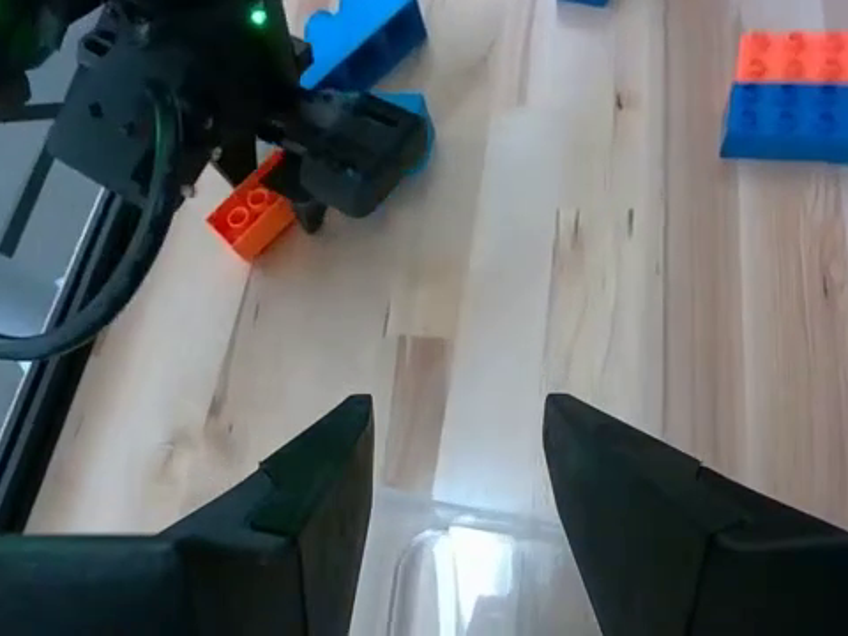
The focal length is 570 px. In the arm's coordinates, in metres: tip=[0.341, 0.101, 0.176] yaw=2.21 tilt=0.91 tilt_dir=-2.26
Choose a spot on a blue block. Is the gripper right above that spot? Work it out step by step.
Blue block: at (794, 122)
Spot straight below the gripper: (544, 547)
Error right in the picture ≈ 0.141 m
Error up in the picture ≈ 0.176 m
Picture right, in the arm's axes = (cos(yaw), sin(yaw)) = (cos(2.21), sin(2.21)) = (-0.597, 0.803)
Picture up, in the arm's axes = (-sin(yaw), cos(yaw)) = (-0.803, -0.597)
Move = error right · picture right + error up · picture up = 0.141 · (-0.597, 0.803) + 0.176 · (-0.803, -0.597) = (-0.226, 0.008) m
New position = tip + move = (0.341, 0.101) + (-0.226, 0.008) = (0.115, 0.109) m
Distance to move = √((-0.226)² + 0.008²) = 0.226 m
Lined up (within 0.02 m)? 0.226 ≥ 0.02, so no
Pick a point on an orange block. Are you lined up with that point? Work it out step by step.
Orange block: at (790, 55)
Spot straight below the gripper: (544, 547)
Error right in the picture ≈ 0.150 m
Error up in the picture ≈ 0.216 m
Picture right, in the arm's axes = (cos(yaw), sin(yaw)) = (cos(2.21), sin(2.21)) = (-0.597, 0.803)
Picture up, in the arm's axes = (-sin(yaw), cos(yaw)) = (-0.803, -0.597)
Move = error right · picture right + error up · picture up = 0.150 · (-0.597, 0.803) + 0.216 · (-0.803, -0.597) = (-0.263, -0.009) m
New position = tip + move = (0.341, 0.101) + (-0.263, -0.009) = (0.078, 0.092) m
Distance to move = √((-0.263)² + (-0.009)²) = 0.263 m
Lined up (within 0.02 m)? 0.263 ≥ 0.02, so no
